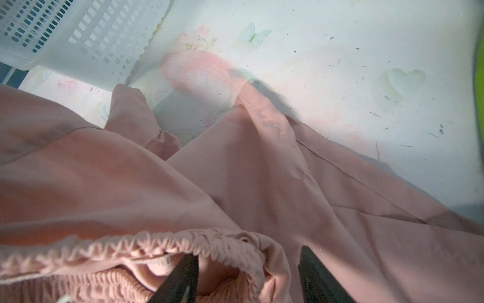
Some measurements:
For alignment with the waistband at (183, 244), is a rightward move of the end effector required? Nope
